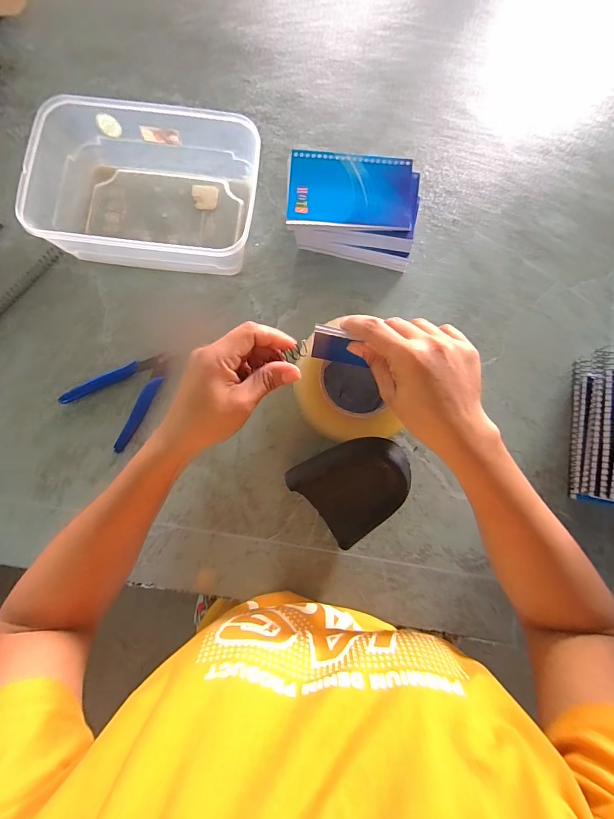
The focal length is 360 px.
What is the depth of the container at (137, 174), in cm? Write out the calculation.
Endpoints: (20, 170), (255, 199)
True size ≈ 26.1 cm
Size in pixels = √((255 − 20)² + (199 − 170)²) = 237 px
Distance = focal length × true size ÷ size in pixels = 360 × 26.1 ÷ 237 = 39.6 cm
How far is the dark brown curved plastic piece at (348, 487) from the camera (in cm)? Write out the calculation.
Endpoints: (318, 514), (402, 448)
True size ≈ 10.5 cm
Size in pixels = √((402 − 318)² + (514 − 448)²) = 107 px
Distance = focal length × true size ÷ size in pixels = 360 × 10.5 ÷ 107 = 35.3 cm
